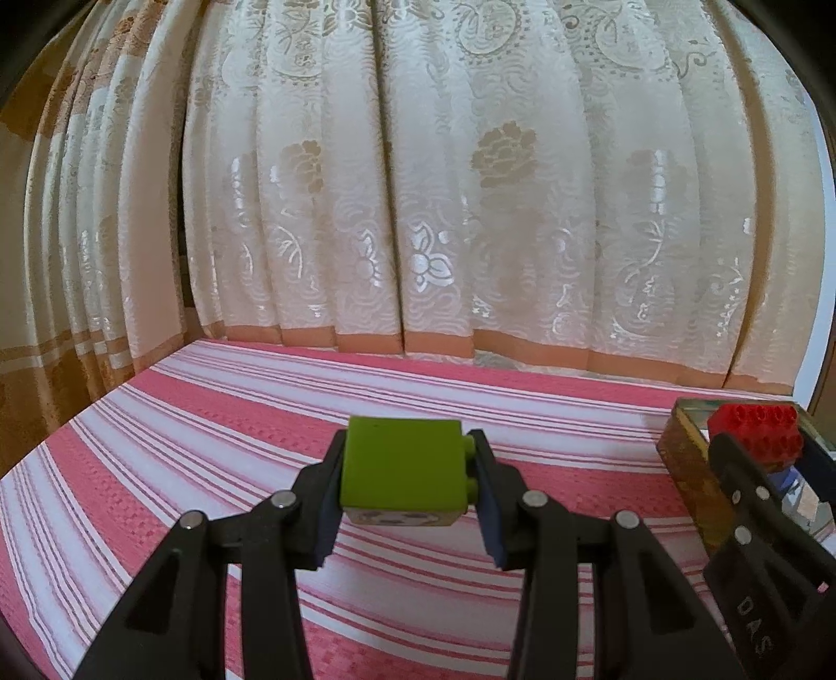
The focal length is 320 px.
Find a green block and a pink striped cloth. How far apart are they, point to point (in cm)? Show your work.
Green block: pixel (405, 475), depth ≈ 9.1 cm
Pink striped cloth: pixel (216, 428), depth ≈ 27.4 cm
Offset in the image plane ≈ 19.6 cm
Depth offset = 27.4 - 9.1 = 18.3 cm
Total distance = √(offset in the image plane² + depth offset²) = √(19.6² + 18.3²) = 26.8 cm
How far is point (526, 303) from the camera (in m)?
0.367
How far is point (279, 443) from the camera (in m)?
0.262
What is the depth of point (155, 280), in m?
0.389
